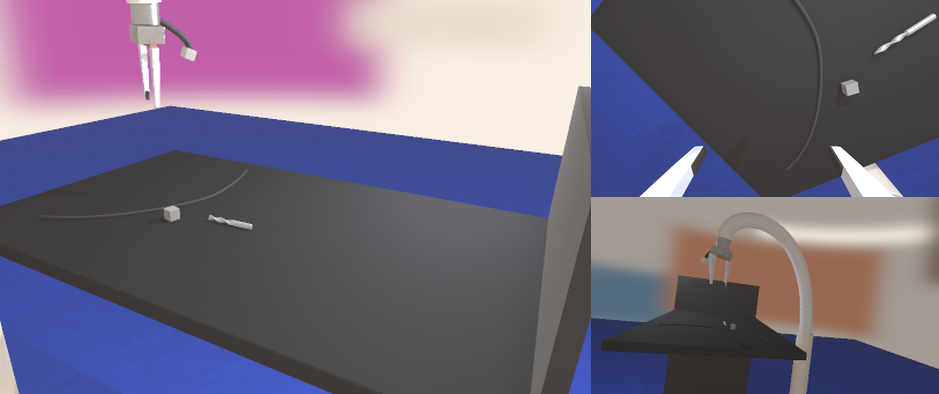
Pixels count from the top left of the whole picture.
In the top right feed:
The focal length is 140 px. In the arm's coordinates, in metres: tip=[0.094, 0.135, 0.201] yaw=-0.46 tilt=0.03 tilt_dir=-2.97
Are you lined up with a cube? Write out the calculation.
Cube: at (850, 87)
Spot straight below the gripper: (770, 81)
Offset right in the image ≈ 0.162 m
Offset up in the image ≈ -0.009 m
Image right, in the arm's axes = (cos(yaw), sin(yaw)) = (cos(-0.46), sin(-0.46)) = (0.896, -0.444)
Image up, in the arm's axes = (-sin(yaw), cos(yaw)) = (0.444, 0.896)
Move = offset right × image right + offset up × image up = 0.162 × (0.896, -0.444) + (-0.009) × (0.444, 0.896) = (0.141, -0.080) m
New position = tip + move = (0.094, 0.135) + (0.141, -0.080) = (0.235, 0.055) m
Length of the move = √(0.141² + (-0.080)²) = 0.162 m
Lined up (within 0.02 m)? 0.162 ≥ 0.02, so no
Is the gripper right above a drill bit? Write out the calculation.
Drill bit: at (907, 32)
Spot straight below the gripper: (770, 81)
Offset right in the image ≈ 0.250 m
Offset up in the image ≈ 0.090 m
Image right, in the arm's axes = (cos(yaw), sin(yaw)) = (cos(-0.46), sin(-0.46)) = (0.896, -0.444)
Image up, in the arm's axes = (-sin(yaw), cos(yaw)) = (0.444, 0.896)
Move = offset right × image right + offset up × image up = 0.250 × (0.896, -0.444) + 0.090 × (0.444, 0.896) = (0.264, -0.030) m
New position = tip + move = (0.094, 0.135) + (0.264, -0.030) = (0.358, 0.105) m
Length of the move = √(0.264² + (-0.030)²) = 0.266 m
Lined up (within 0.02 m)? 0.266 ≥ 0.02, so no
